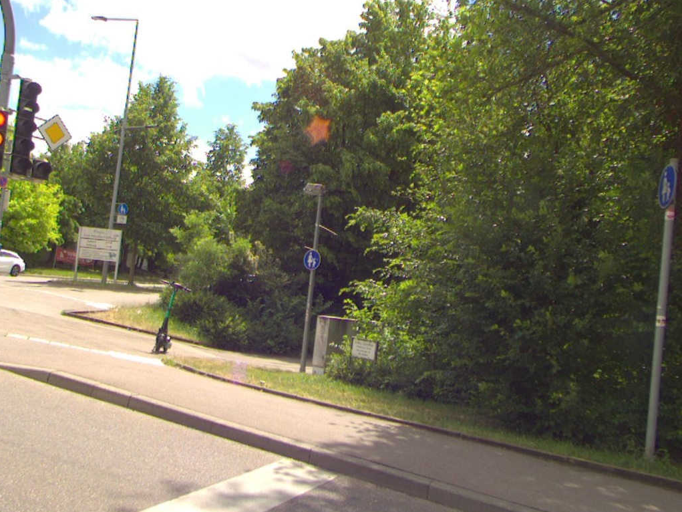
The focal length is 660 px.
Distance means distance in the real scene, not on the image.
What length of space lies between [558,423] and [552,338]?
988 mm

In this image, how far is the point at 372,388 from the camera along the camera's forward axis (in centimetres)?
1192

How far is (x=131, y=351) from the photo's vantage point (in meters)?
10.8

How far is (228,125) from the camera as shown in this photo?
3561 centimetres

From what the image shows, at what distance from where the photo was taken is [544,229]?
8.83 m

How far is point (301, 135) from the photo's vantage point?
2620cm

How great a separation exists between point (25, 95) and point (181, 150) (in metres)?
16.9

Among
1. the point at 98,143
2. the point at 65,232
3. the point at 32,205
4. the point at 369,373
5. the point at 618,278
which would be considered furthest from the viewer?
the point at 65,232

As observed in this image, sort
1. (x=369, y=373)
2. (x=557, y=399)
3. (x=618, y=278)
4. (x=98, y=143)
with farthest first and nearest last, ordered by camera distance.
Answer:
(x=98, y=143), (x=369, y=373), (x=618, y=278), (x=557, y=399)

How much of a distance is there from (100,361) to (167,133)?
19.3m

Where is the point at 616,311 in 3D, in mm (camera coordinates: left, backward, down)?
(-3233, -8375, 636)

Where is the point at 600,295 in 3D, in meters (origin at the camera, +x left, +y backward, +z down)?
(-2.94, -8.06, 0.44)

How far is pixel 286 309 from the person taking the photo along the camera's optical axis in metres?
21.8

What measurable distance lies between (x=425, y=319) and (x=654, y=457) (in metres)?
4.43

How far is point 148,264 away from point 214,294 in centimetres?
5576

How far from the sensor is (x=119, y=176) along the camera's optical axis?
80.5ft

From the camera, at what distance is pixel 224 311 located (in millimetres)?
19124

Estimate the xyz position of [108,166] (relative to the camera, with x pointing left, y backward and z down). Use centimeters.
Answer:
(968, -2645, -359)

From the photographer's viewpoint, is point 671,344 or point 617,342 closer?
point 671,344

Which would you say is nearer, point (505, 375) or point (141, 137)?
point (505, 375)

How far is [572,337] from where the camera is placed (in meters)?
7.93

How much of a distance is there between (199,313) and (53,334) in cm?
838

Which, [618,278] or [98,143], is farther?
[98,143]
